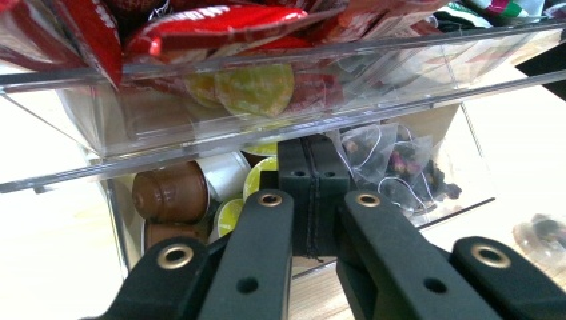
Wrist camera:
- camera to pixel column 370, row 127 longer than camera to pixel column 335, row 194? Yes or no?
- yes
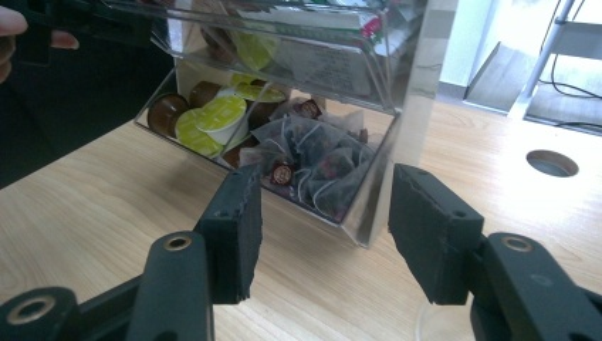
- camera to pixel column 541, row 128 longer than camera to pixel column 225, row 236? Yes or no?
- yes
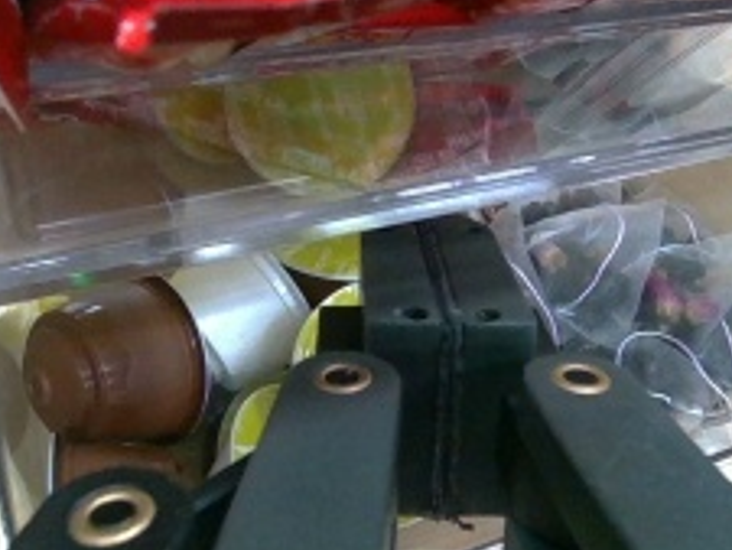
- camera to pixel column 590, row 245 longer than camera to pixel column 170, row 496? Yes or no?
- yes
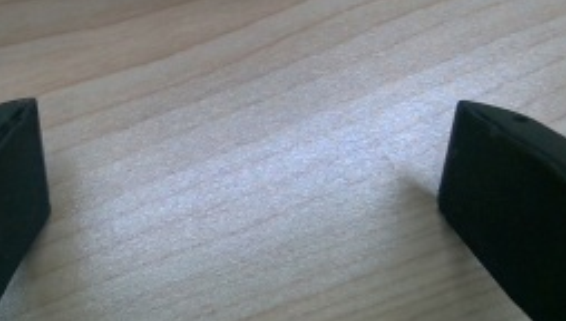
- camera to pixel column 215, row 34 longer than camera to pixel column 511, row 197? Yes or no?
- yes
